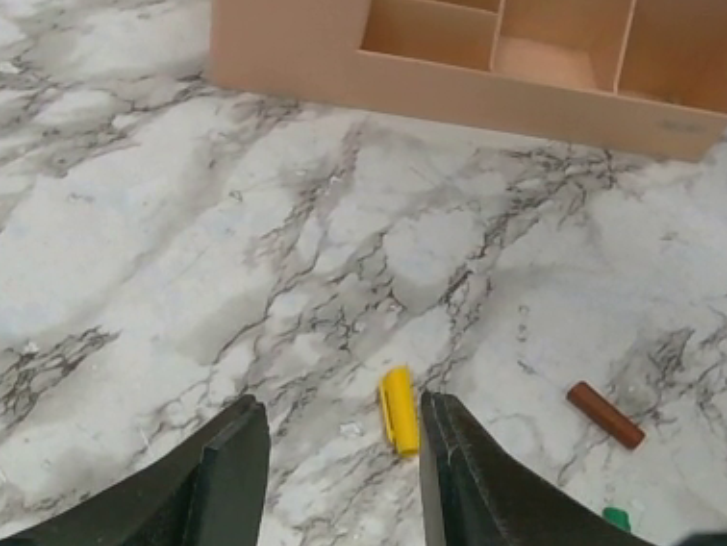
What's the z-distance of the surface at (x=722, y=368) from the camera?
40.8 cm
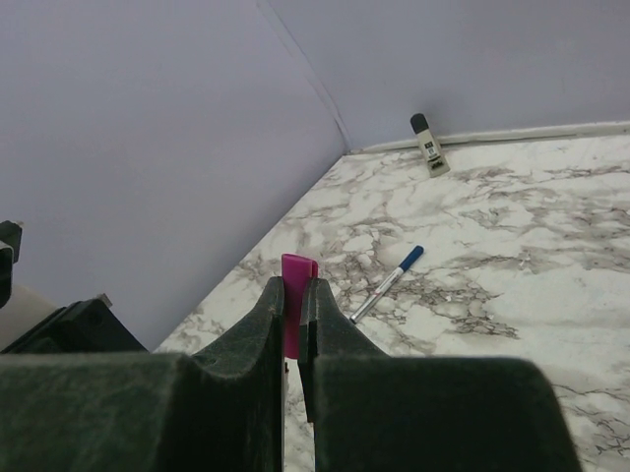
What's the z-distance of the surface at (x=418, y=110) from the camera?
73.2 cm
